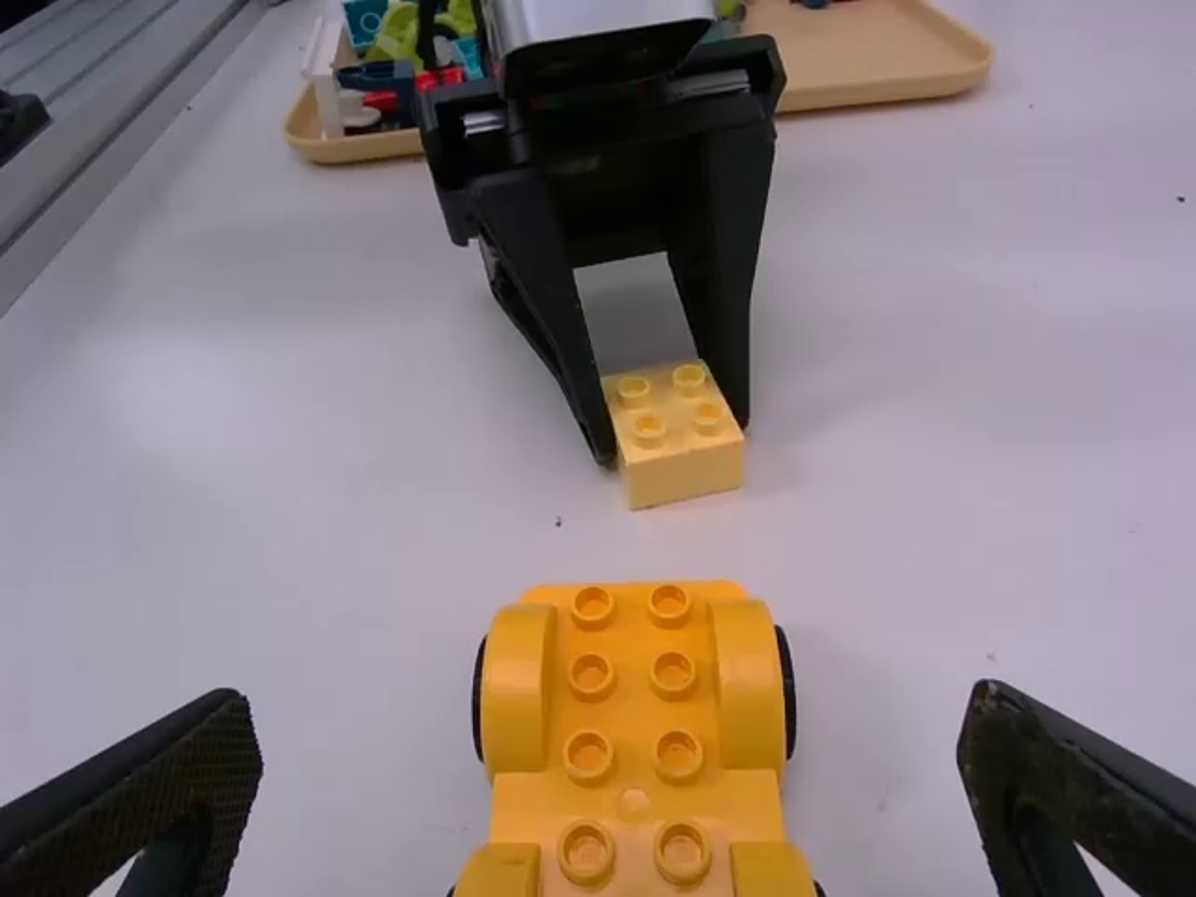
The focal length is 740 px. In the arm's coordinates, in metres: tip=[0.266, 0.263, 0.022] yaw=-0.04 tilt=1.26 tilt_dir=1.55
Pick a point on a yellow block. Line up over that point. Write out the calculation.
Yellow block: pixel (679, 434)
Spot straight below the gripper: (622, 839)
Gap right in the picture ~ 0.018 m
Gap up in the picture ~ 0.100 m
Picture right, in the arm's axes = (cos(yaw), sin(yaw)) = (cos(-0.04), sin(-0.04)) = (0.999, -0.040)
Picture up, in the arm's axes = (-sin(yaw), cos(yaw)) = (0.040, 0.999)
Move = gap right * picture right + gap up * picture up = 0.018 * (0.999, -0.040) + 0.100 * (0.040, 0.999) = (0.022, 0.099) m
Target = tip + move = (0.266, 0.263) + (0.022, 0.099) = (0.288, 0.362) m
Length of the move = sqrt(0.022**2 + 0.099**2) = 0.101 m
Lined up to begin with (within 0.02 m)? 0.101 >= 0.02, so no
